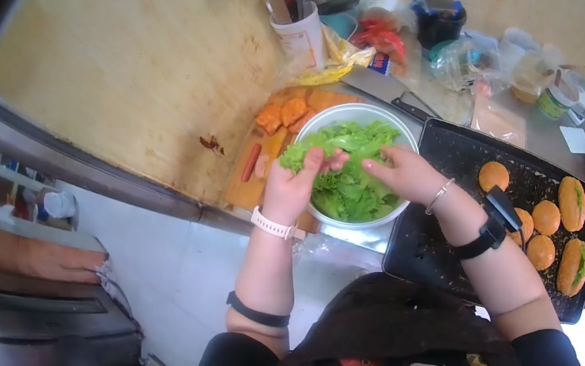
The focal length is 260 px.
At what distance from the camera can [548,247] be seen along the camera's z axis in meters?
0.333

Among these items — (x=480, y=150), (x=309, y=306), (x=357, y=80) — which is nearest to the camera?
(x=480, y=150)

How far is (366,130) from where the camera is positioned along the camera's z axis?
0.506 meters

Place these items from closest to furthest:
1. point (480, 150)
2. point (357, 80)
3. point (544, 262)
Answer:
point (544, 262), point (480, 150), point (357, 80)

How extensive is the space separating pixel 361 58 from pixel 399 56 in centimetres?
11.2

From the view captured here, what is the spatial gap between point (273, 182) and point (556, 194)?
69.8 centimetres

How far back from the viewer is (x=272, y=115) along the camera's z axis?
0.693 m

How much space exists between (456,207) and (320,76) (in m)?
0.569

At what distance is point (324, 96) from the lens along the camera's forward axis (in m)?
0.682

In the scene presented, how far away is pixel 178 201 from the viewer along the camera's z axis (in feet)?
1.784

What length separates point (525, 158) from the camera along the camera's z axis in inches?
17.78

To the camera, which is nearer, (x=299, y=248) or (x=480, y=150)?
(x=480, y=150)

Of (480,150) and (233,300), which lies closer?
(233,300)

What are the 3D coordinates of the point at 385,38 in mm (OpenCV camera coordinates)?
(234, -409, 589)

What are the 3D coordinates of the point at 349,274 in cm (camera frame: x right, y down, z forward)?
(29.2, 48.2, 125.4)

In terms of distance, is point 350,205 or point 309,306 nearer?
point 350,205

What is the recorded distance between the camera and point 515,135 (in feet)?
1.553

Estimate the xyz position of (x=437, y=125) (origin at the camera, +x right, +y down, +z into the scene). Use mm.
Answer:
(356, -154, 554)

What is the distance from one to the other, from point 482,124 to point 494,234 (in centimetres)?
42.0

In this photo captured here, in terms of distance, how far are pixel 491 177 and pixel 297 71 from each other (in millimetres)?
559

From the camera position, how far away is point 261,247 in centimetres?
32.6

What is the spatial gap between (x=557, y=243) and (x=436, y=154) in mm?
422

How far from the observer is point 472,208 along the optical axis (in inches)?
9.90
